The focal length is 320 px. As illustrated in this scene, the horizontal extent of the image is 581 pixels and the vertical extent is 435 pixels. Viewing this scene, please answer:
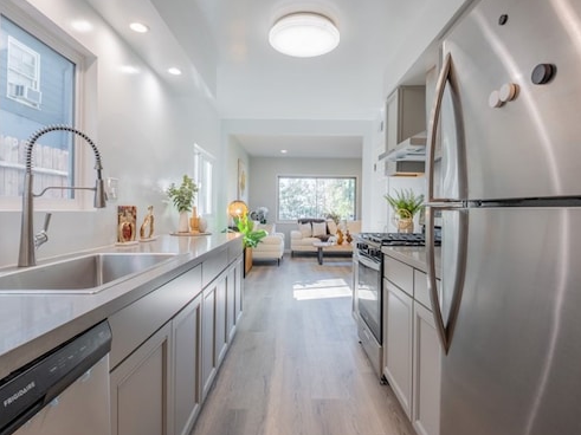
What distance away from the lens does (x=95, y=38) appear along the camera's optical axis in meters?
1.80

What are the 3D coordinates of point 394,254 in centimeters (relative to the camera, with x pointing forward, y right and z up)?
(178, 58, -21)

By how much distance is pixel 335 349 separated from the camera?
2.66 metres

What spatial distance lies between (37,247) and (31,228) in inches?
4.8

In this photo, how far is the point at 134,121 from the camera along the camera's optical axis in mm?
2242

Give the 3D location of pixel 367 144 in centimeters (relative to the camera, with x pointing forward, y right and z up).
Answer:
(529, 128, 121)

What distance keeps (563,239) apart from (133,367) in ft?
3.67

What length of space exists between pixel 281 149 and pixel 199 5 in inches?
208

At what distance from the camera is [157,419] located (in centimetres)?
118

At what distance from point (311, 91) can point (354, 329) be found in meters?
2.85

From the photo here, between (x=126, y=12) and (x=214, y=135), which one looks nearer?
(x=126, y=12)

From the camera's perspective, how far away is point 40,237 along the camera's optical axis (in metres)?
1.35

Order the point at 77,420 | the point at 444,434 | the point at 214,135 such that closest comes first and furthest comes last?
1. the point at 77,420
2. the point at 444,434
3. the point at 214,135

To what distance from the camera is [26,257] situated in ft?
4.12

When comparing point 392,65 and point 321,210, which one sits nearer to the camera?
point 392,65

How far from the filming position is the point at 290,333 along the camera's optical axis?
9.74 ft

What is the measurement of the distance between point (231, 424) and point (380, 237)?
156 centimetres

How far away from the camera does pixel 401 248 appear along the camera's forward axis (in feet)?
6.17

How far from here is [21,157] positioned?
4.84ft

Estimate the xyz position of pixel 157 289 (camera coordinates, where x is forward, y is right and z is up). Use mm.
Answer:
(1133, -453, -245)

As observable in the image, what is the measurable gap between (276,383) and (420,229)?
1867 mm

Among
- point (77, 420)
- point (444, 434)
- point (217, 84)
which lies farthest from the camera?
point (217, 84)

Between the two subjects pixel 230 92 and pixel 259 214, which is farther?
pixel 259 214
